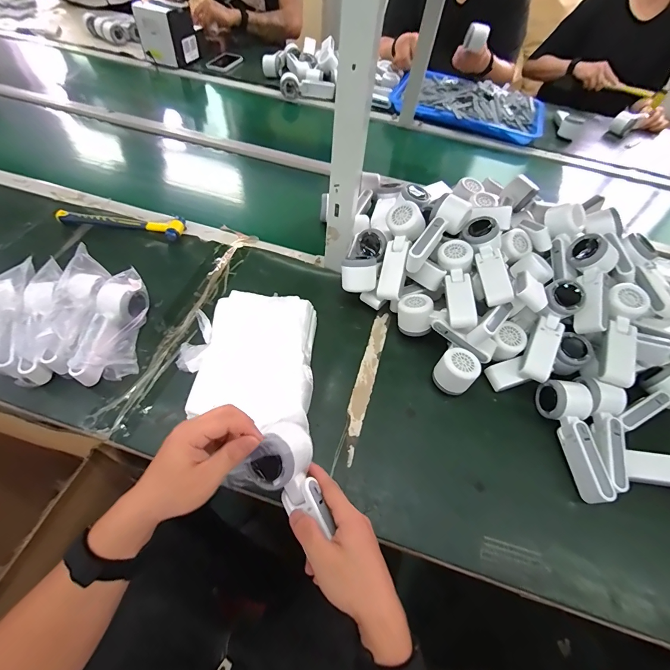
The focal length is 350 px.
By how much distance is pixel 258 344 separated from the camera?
524mm

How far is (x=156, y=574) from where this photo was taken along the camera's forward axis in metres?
0.594

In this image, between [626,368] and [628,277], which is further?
[628,277]

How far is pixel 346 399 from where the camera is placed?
1.745 feet

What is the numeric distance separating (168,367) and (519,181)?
0.729m

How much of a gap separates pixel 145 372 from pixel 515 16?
5.333 ft

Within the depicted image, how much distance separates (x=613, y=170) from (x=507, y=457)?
41.13 inches

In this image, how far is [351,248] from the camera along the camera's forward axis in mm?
657

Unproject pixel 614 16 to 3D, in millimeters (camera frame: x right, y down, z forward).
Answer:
(989, -1123, 1227)

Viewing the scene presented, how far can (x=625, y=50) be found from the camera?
1.250 meters

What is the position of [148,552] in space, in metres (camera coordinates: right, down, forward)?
(-0.323, 0.376, 0.601)

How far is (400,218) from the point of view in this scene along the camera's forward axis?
584 millimetres

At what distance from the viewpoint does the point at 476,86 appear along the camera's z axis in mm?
1095

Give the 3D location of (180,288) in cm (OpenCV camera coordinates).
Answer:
(-28.0, -8.4, 62.9)

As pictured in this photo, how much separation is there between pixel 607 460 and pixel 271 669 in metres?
0.563

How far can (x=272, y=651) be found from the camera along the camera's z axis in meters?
0.532

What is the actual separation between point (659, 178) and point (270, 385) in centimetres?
122.9

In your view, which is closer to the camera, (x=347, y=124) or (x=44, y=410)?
(x=347, y=124)

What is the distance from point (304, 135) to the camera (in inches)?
47.63

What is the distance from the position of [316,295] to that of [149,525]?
424mm

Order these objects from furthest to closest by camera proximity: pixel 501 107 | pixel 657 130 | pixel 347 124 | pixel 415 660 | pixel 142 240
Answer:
pixel 657 130, pixel 501 107, pixel 142 240, pixel 347 124, pixel 415 660

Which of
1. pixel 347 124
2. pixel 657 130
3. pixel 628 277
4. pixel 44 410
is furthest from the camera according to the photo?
pixel 657 130

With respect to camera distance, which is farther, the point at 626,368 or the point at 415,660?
the point at 626,368
